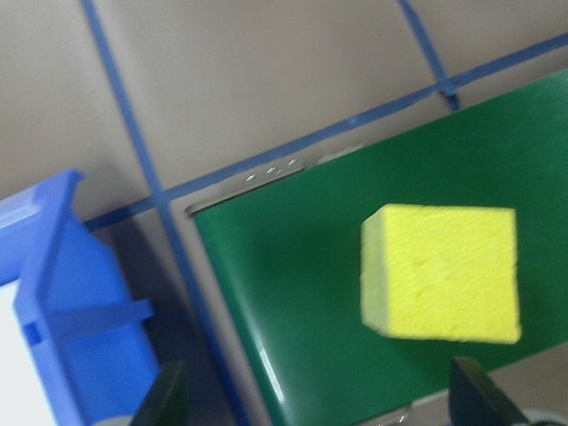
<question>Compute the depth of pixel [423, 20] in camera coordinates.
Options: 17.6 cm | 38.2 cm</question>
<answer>38.2 cm</answer>
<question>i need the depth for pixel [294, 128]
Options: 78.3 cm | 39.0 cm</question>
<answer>39.0 cm</answer>
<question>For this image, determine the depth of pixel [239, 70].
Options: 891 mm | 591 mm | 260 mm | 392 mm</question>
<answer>392 mm</answer>
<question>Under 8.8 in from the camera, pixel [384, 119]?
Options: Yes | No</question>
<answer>No</answer>
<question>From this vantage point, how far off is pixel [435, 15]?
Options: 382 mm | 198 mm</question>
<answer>382 mm</answer>
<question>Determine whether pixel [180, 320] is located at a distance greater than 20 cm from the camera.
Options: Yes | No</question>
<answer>Yes</answer>
